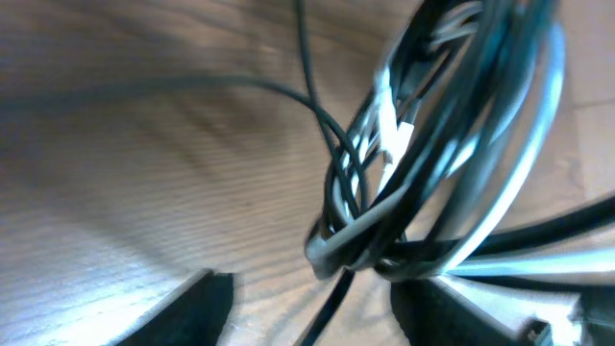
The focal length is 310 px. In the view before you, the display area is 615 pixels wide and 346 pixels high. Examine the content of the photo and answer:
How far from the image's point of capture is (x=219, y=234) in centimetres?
19.9

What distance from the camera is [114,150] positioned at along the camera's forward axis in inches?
6.62

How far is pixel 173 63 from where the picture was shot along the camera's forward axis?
189mm

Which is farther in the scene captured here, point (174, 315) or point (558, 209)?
point (558, 209)

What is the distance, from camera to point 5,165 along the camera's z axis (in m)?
0.14

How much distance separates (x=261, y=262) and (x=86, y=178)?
0.378 feet

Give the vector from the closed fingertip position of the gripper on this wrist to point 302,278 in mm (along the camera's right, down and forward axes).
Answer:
(-5, 45, 139)

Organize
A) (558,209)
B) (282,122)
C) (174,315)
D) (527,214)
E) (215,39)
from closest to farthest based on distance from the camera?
(174,315) < (215,39) < (282,122) < (527,214) < (558,209)

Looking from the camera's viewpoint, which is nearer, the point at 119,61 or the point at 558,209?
the point at 119,61

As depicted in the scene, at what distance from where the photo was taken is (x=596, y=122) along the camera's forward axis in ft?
2.16

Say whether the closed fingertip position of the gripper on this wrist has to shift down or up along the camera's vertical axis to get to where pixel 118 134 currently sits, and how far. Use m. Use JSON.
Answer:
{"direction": "up", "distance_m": 0.055}

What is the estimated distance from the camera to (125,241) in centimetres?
16.8

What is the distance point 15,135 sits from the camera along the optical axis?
0.14 m

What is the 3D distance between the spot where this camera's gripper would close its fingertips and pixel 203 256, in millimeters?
118

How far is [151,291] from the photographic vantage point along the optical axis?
0.17m

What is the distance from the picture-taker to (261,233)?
0.711ft

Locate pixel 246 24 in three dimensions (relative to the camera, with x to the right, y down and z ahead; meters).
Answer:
(-0.045, -0.106, 0.220)

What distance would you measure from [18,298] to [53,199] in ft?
0.15

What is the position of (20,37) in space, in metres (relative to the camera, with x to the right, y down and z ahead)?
(-0.139, -0.066, 0.148)

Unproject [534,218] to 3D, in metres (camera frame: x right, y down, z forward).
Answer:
(0.366, 0.073, 0.504)

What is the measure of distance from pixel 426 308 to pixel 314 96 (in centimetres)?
20.7

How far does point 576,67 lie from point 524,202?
411 mm

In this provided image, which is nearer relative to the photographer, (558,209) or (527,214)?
(527,214)

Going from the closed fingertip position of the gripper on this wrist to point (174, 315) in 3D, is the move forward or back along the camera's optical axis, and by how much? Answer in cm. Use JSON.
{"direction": "back", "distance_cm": 3.1}

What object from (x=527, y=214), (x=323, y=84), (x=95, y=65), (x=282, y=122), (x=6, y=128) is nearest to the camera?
(x=6, y=128)

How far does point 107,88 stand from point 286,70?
0.396 feet

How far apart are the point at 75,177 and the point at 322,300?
18.3cm
